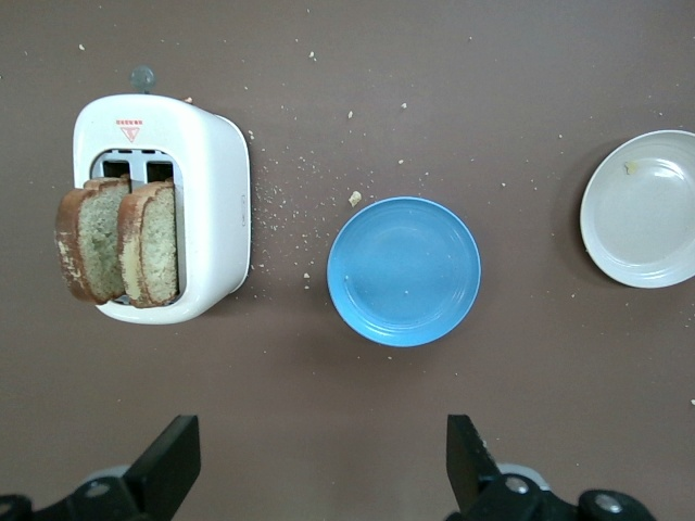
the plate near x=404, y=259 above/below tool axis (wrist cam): 3 cm up
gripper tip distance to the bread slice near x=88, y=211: 29 cm
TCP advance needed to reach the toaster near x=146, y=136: 23 cm
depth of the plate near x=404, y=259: 56 cm
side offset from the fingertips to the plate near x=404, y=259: 8 cm right
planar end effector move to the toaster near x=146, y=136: 18 cm left / 16 cm up
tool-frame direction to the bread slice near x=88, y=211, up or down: up
